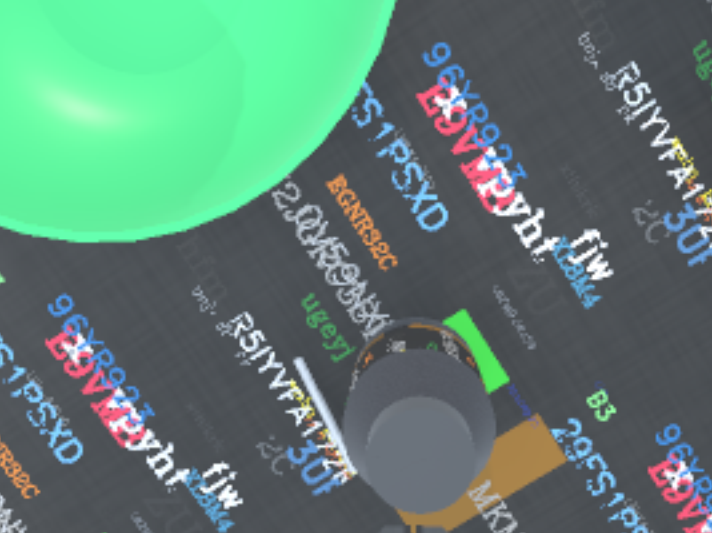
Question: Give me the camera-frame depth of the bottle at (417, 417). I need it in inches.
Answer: Roughly 9.1 in.

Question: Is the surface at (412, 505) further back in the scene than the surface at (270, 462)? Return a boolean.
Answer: False

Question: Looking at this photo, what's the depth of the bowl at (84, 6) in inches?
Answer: Roughly 12.4 in.

